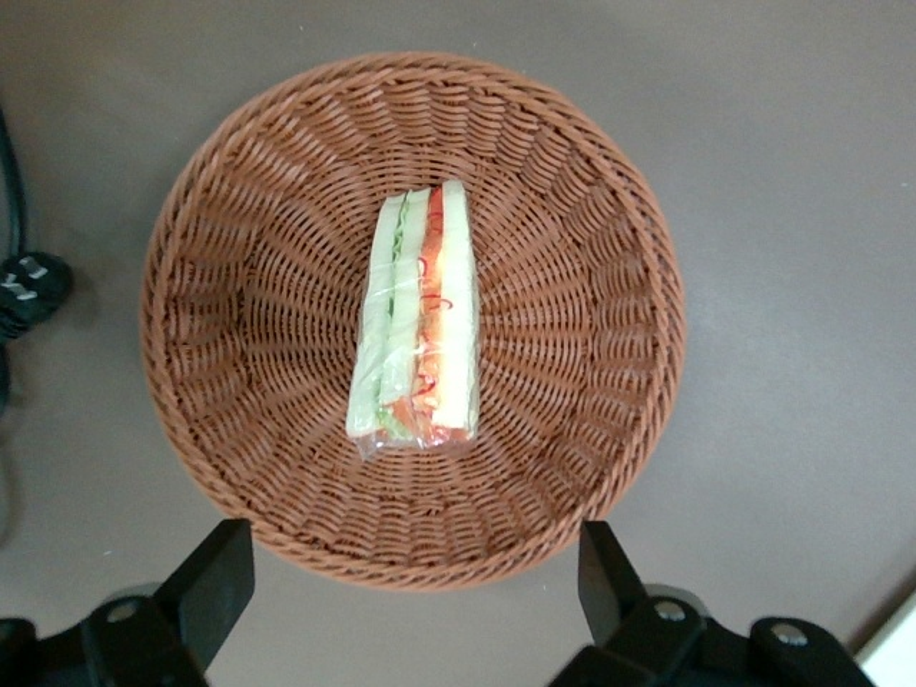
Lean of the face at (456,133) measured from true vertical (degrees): 29°
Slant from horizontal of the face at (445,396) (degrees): 28°
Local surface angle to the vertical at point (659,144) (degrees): 90°
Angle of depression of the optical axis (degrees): 82°
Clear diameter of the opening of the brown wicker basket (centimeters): 27 centimetres
